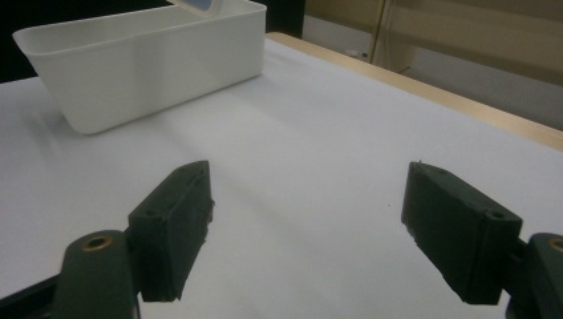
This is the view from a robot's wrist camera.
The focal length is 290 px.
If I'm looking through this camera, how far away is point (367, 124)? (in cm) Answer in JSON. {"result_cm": 34.4}
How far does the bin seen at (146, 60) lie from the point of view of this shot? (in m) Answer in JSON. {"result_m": 0.312}
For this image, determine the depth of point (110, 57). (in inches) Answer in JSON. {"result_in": 11.3}
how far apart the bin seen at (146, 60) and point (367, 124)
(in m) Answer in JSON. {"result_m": 0.259}
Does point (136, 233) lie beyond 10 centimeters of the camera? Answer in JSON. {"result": false}
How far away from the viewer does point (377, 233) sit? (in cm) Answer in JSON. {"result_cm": 22.7}
